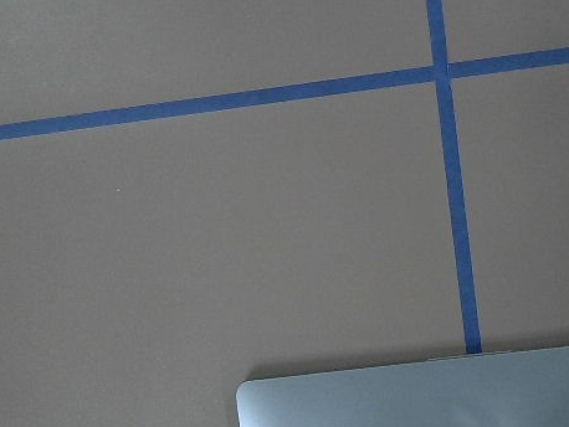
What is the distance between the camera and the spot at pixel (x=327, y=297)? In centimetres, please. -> 38.0 centimeters
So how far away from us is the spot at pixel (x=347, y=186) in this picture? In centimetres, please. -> 37.7 centimeters
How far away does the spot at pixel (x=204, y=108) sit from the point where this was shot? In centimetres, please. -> 39.0 centimeters
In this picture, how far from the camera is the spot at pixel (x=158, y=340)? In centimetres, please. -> 39.7 centimeters
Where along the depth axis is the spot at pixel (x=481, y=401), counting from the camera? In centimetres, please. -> 35.7 centimeters
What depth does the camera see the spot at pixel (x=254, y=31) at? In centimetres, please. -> 38.4 centimeters
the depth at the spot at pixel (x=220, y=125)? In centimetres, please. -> 38.9 centimeters
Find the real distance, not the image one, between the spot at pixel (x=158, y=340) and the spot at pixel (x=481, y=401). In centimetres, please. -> 21.7 centimeters
